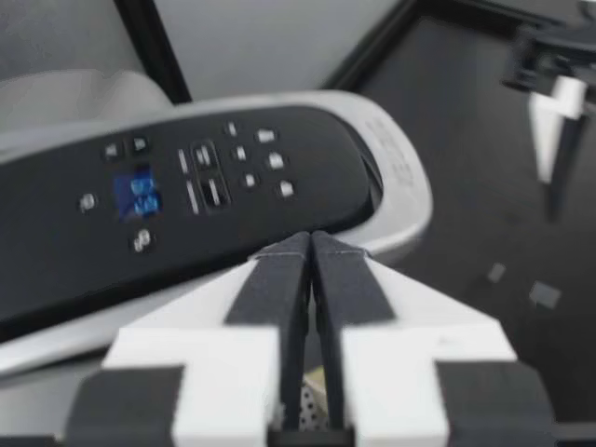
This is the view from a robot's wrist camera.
> Tell me how far into the scene the surface at column 411, row 41 sits, measured from the camera. [centimeters]
72.9
> How far into the scene is the surface at column 187, row 348, counting from the camera? [centimeters]
6.4
> the surface at column 381, row 140 or the surface at column 518, row 169 nearer to camera
surface at column 381, row 140
> What is the distance between the camera and the surface at column 211, row 57? [centimeters]
47.6
> The surface at column 340, row 55 is less than 50 centimetres from camera, true?
no
